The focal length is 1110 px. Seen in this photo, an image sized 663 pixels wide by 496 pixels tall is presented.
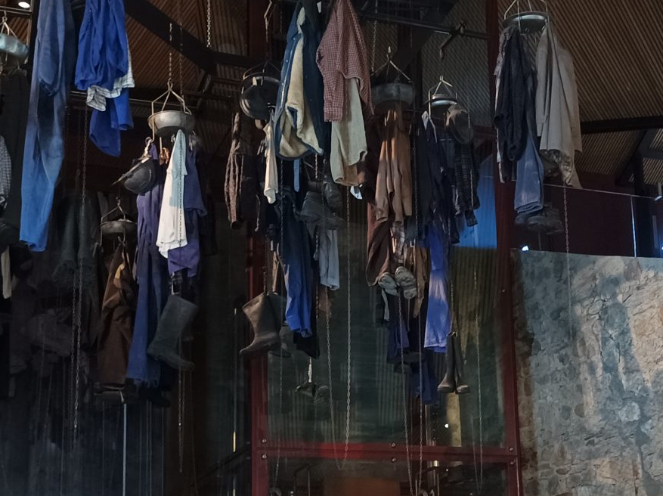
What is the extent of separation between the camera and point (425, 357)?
28.1 ft

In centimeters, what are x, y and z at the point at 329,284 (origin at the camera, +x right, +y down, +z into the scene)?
(-1, 26, 774)

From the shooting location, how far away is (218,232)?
1191 cm

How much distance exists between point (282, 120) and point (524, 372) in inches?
165

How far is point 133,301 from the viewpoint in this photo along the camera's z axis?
8.73 meters

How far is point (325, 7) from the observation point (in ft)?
22.0

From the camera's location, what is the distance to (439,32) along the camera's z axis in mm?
10169

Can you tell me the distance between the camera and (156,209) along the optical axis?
811 cm

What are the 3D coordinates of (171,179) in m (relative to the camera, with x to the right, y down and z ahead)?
(-0.99, -0.42, 7.20)

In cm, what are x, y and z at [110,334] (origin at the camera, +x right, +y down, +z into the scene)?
(-167, 67, 864)

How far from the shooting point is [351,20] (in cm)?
657

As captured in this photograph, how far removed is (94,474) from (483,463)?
13.4 feet

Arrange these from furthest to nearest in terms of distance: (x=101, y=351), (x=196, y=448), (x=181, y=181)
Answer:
(x=196, y=448) → (x=101, y=351) → (x=181, y=181)

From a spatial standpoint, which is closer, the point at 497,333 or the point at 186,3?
the point at 497,333

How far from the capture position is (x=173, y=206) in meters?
7.16

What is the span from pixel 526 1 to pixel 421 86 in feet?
5.93

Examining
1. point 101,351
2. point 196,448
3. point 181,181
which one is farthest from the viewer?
point 196,448

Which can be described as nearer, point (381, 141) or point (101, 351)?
point (381, 141)

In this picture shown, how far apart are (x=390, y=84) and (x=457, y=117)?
491mm

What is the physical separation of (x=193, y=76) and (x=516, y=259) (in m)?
4.47

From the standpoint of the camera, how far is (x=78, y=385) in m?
10.3

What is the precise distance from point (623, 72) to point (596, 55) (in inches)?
15.2
